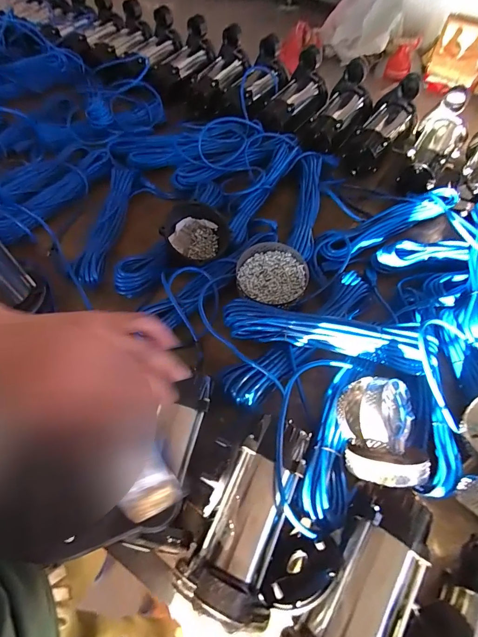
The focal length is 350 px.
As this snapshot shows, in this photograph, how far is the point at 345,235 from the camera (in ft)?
2.455

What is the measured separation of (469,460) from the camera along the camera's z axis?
54.9 cm

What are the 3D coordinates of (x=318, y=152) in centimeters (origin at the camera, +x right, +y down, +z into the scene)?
(20.8, -43.3, 91.4)

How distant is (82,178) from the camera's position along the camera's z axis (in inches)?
34.38

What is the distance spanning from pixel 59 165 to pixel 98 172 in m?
0.091

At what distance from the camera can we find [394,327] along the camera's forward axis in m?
0.577

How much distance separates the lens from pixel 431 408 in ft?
1.800

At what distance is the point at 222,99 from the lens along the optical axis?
104.9 centimetres

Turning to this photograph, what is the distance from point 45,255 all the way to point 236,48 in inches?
34.16

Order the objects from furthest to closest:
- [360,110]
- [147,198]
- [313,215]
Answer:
[360,110] → [147,198] → [313,215]

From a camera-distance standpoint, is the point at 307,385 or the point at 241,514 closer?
the point at 241,514

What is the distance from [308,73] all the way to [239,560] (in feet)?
3.884

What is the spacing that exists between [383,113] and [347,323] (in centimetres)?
69.0

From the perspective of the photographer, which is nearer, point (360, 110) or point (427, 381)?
point (427, 381)

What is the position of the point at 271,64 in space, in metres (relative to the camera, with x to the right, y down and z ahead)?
(0.096, -0.754, 1.043)

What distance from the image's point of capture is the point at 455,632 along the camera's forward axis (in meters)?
0.390

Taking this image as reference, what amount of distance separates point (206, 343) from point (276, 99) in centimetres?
76.0

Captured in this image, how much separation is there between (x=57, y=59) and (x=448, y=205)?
4.060 feet

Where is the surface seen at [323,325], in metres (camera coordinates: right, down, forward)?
(0.140, 0.012, 0.582)

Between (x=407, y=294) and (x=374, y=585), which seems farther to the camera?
(x=407, y=294)

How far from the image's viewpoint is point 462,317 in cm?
61.5

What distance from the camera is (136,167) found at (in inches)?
35.52

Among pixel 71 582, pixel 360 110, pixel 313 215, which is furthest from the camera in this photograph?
pixel 360 110
